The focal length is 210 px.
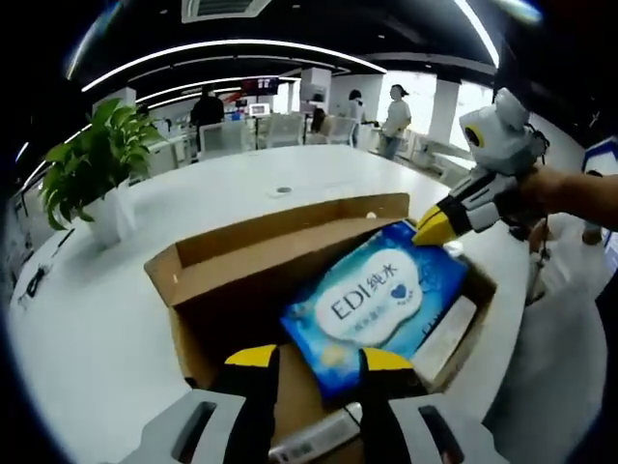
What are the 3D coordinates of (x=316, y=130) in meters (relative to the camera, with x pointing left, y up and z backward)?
(0.058, 1.900, -2.769)

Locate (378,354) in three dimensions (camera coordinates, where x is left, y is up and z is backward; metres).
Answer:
(-0.031, -0.053, -0.096)

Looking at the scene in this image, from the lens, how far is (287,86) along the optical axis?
465.1 cm

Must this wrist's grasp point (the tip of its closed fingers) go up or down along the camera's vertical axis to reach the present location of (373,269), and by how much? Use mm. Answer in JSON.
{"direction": "up", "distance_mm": 35}

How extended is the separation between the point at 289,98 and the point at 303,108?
2.983m

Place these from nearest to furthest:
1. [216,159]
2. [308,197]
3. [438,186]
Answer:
1. [308,197]
2. [438,186]
3. [216,159]

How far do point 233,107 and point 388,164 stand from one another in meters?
6.732

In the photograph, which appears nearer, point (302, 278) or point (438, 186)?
point (302, 278)

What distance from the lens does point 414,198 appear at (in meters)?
0.560

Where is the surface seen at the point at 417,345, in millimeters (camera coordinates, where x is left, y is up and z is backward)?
(-82, -77, -145)

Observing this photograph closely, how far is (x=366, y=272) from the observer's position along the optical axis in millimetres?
190

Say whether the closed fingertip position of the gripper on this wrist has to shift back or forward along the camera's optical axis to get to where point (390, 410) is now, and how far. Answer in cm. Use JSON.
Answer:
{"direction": "back", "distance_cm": 7.2}

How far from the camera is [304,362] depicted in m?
0.187

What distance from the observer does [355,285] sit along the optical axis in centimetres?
18.3

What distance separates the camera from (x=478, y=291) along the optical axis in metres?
0.190

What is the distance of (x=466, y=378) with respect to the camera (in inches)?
6.52

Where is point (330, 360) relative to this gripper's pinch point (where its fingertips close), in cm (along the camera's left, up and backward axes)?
(-1.1, -3.4, -2.3)

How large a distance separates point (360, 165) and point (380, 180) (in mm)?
178

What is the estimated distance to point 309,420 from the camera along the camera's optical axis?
0.139 metres

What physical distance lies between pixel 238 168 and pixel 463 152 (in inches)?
171.01

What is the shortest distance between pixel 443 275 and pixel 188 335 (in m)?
0.238

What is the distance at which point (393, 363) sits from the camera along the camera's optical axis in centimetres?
8.4

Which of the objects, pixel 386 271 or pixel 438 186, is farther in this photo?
pixel 438 186

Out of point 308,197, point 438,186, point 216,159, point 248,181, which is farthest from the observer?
point 216,159

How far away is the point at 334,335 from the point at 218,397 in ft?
0.399

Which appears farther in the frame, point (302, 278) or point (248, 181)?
point (248, 181)

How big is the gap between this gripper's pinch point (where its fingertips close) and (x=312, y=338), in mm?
39
